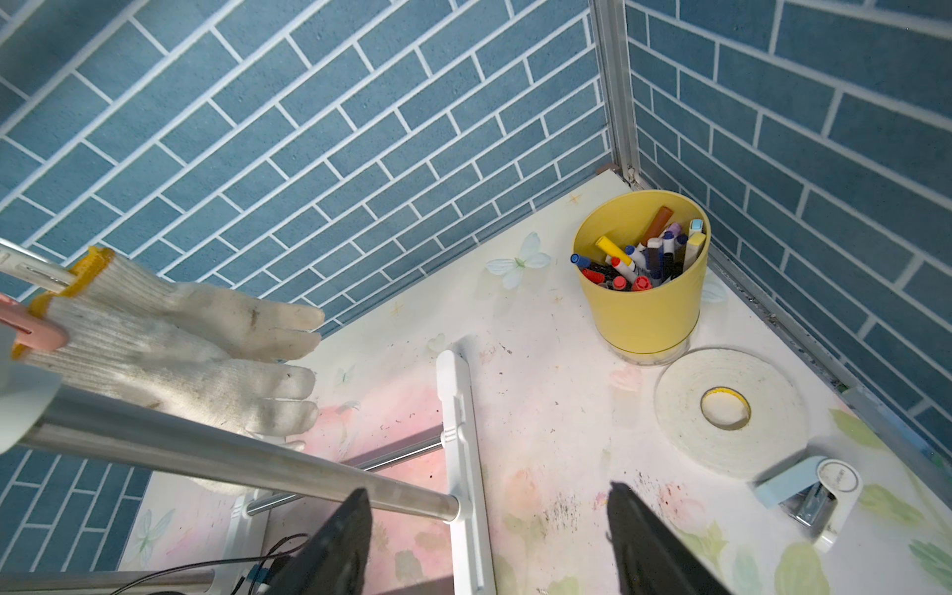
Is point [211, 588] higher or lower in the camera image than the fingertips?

Point [211, 588] is lower in the camera image.

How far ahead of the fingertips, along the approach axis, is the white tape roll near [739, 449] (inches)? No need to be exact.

Close to 7 inches.

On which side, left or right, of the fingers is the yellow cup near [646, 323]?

Right, judging by the image.

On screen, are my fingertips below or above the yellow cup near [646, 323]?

The fingertips appear below the yellow cup near [646, 323] in the 2D image.

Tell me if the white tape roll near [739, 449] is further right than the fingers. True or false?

True

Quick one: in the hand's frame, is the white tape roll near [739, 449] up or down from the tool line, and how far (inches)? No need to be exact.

It's 7 inches down.

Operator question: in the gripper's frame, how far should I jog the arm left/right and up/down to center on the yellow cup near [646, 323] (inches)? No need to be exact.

Move the gripper 6 inches right and 3 inches down.

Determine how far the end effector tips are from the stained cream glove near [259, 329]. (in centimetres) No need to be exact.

approx 22 centimetres

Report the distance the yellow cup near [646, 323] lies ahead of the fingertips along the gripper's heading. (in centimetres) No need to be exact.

Looks like 22 centimetres.

